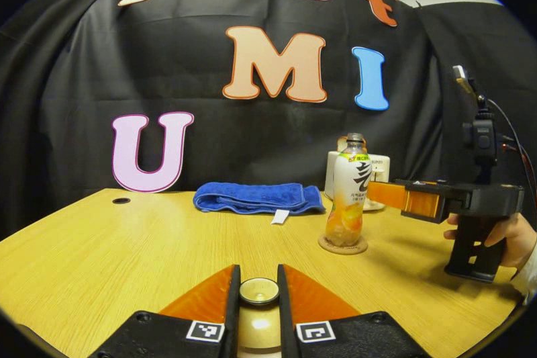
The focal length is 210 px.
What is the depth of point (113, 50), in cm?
53.0
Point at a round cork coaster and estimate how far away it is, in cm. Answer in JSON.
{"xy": [360, 246], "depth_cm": 30.2}
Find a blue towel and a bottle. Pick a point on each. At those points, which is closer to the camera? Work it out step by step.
Blue towel: at (248, 199), depth ~ 52.6 cm
Bottle: at (352, 168), depth ~ 28.4 cm
Comparison: 28.4 < 52.6
Closer to the camera: bottle
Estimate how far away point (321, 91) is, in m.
0.65
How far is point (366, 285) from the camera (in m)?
0.20
